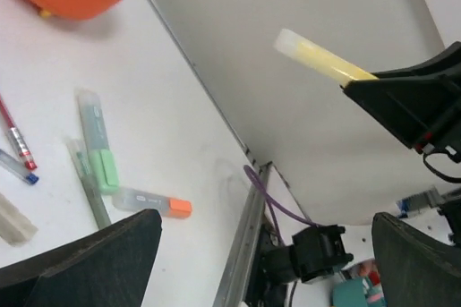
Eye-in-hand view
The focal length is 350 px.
The lateral move that lines the hand up with the green highlighter at column 102, row 162 is 6.8 inches to the left.
To bring the tool in line with the grey-green pen at column 76, row 147, nudge it left.
The yellow highlighter at column 291, row 44 sits 11.8 inches from the camera.
For the fingers to line up with the yellow highlighter at column 291, row 44, the hand should shift 0.7 inches to the right.
Along where the gripper points, the separation between its tips and the blue pen at column 16, row 167 is 4.1 inches.
The gap between the jaw tips and the red pen at column 14, row 135 is about 10.3 inches.
